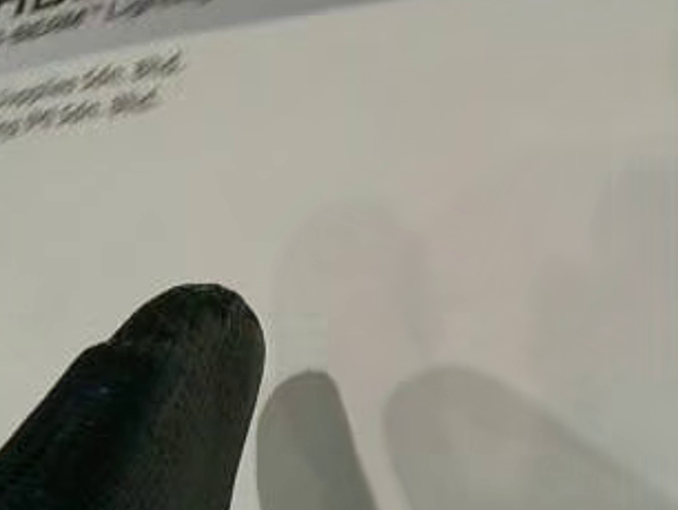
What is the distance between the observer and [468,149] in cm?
13.6

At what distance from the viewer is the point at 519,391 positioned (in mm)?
119

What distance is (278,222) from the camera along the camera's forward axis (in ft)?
0.48

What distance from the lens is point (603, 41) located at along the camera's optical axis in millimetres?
132

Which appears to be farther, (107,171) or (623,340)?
(107,171)

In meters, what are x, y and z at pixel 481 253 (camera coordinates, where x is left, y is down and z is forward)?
(-0.021, 0.000, 0.129)

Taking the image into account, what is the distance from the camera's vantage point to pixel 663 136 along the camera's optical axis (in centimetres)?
12.2

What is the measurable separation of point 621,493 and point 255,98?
0.09 meters

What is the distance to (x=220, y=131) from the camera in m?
0.16

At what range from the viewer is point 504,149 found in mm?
133

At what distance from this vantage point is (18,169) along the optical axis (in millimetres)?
177

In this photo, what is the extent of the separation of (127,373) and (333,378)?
0.187 feet

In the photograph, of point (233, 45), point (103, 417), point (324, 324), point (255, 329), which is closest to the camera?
point (103, 417)

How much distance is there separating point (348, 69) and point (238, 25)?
26 millimetres

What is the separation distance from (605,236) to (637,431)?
2.7 centimetres

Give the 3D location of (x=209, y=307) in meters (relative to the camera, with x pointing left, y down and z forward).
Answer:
(0.013, 0.005, 0.096)

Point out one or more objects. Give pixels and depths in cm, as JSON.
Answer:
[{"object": "cover", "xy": [428, 189], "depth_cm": 13.6}]

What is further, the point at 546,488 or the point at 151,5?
the point at 151,5
